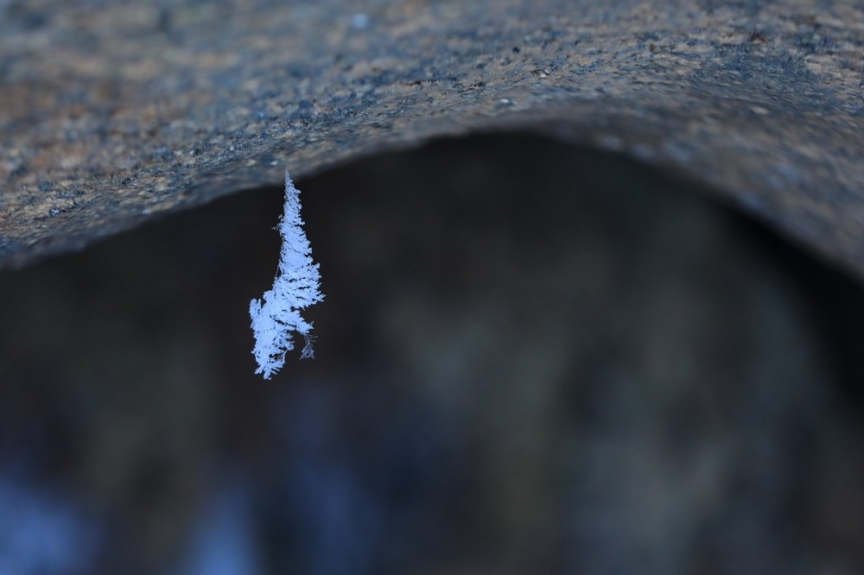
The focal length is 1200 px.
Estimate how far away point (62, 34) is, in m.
0.146
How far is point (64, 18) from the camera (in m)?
0.145
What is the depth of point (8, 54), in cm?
14.6
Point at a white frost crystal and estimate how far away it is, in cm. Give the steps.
Pixel: (287, 292)
Opposite edges: (268, 378), (287, 173)
Span in the image = √((287 − 268)² + (378 − 173)²) = 206 px
Actual span ≈ 3.5 cm
Depth = focal length × actual span ÷ span in the image = 1200 × 3.5 ÷ 206 = 20.4 cm
